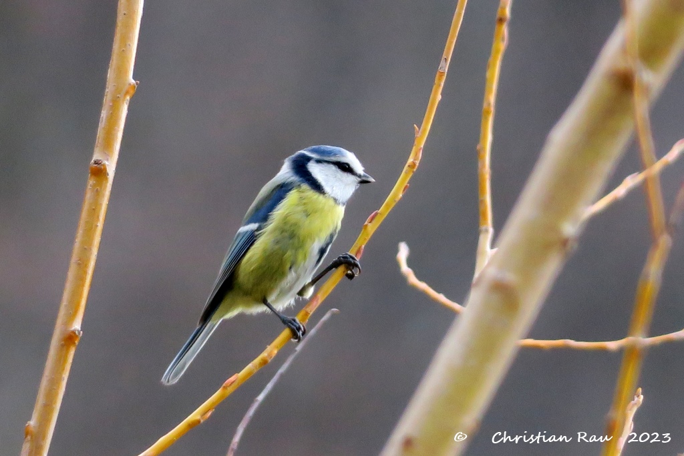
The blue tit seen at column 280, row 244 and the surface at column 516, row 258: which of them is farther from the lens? The blue tit seen at column 280, row 244
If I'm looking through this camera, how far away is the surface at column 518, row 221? About 19.0 cm
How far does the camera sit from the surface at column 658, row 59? About 18.7 cm
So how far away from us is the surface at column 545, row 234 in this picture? About 18.9 cm
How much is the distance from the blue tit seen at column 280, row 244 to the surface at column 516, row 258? About 20.8 cm
